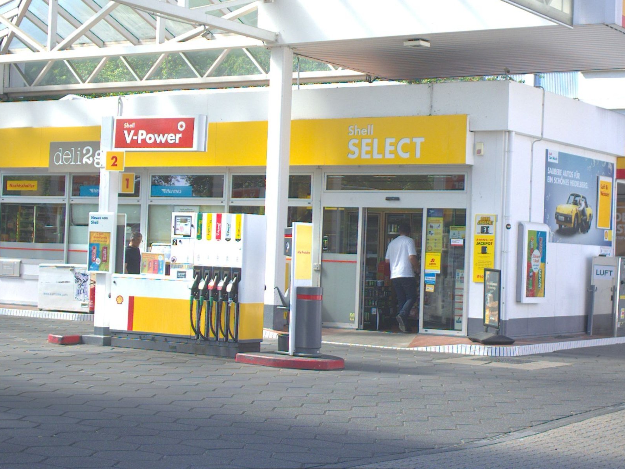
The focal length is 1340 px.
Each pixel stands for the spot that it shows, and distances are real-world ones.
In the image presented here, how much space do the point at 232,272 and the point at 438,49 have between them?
6913 mm

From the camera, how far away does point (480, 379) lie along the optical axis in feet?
54.7

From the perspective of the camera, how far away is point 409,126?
2246 cm

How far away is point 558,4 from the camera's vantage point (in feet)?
63.6

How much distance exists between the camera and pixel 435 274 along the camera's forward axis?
2243 cm

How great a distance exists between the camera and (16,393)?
42.8 ft

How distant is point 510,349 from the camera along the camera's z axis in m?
20.4

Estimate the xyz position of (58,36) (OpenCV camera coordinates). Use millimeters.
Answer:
(-4936, -3823, 26035)

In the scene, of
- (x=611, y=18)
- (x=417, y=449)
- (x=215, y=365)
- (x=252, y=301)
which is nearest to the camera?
(x=417, y=449)

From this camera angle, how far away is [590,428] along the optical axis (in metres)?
12.5

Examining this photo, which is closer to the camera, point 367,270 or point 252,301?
point 252,301

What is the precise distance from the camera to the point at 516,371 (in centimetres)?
1766

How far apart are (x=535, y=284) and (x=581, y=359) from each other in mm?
2416

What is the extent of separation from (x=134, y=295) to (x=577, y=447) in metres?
9.22

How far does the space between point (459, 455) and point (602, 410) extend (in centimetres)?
411

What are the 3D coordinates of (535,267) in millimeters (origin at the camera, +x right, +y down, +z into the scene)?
(3693, 544, 22204)

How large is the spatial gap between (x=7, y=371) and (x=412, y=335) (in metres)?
9.01

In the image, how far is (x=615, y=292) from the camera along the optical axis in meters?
25.2

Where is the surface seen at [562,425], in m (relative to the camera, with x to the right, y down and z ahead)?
(2.40, 1.81, 12.84)

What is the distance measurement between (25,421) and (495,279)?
39.7 feet

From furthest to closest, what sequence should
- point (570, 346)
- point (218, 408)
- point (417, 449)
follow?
point (570, 346) > point (218, 408) > point (417, 449)

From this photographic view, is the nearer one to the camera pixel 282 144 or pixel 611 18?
pixel 611 18

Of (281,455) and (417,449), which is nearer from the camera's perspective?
(281,455)
